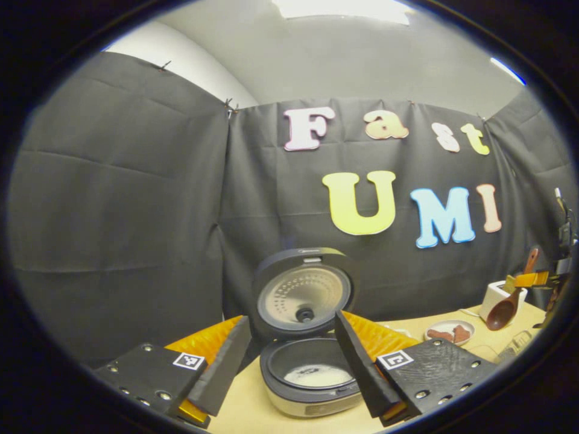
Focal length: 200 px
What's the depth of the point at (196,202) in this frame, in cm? That's 83.9 centimetres.
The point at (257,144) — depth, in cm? Looks like 105.5 centimetres.
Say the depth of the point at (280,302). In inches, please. It's about 14.9 inches away.
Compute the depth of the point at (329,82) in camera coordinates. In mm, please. About 2349 millimetres.
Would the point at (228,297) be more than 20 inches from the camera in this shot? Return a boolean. true
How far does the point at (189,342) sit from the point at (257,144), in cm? The distance is about 113.4 centimetres.
